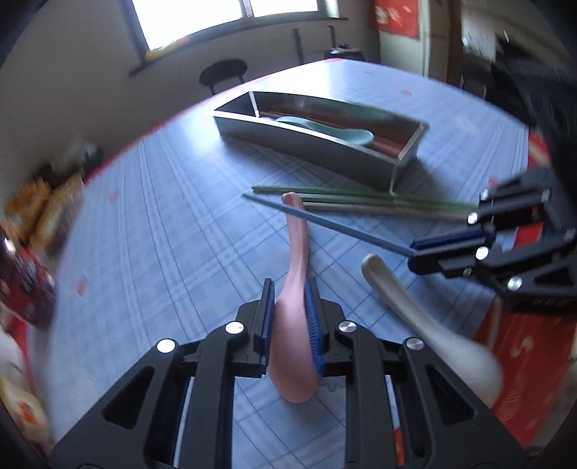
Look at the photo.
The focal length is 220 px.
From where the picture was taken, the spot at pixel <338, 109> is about 24 centimetres away.
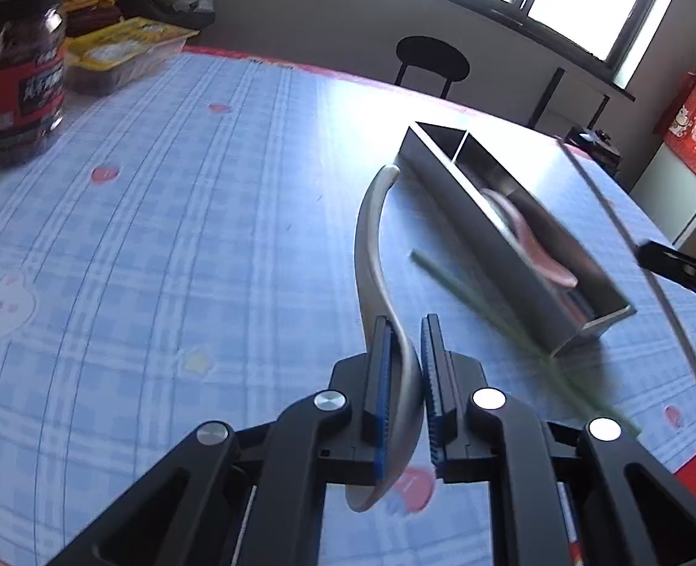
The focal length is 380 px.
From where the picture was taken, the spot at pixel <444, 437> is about 8 centimetres away.
